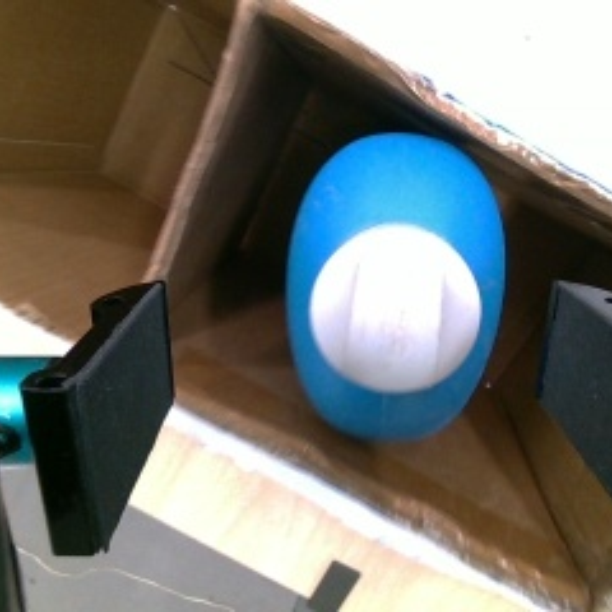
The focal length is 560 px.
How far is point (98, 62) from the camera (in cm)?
25.4
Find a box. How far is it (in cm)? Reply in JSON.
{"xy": [54, 159], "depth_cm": 25.7}
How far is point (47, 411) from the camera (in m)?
0.07
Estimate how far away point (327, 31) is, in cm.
11.8
